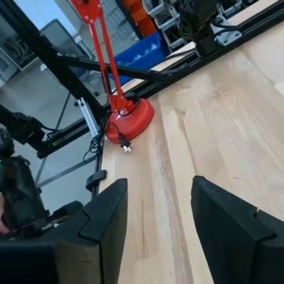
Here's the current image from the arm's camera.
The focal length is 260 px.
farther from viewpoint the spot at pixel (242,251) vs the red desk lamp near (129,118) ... red desk lamp near (129,118)
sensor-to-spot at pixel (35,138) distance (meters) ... 0.838
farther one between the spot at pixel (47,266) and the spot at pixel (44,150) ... spot at pixel (44,150)
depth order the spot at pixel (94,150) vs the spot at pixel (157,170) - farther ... spot at pixel (94,150)
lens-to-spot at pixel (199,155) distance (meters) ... 0.487
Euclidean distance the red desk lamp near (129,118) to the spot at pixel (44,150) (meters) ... 0.369
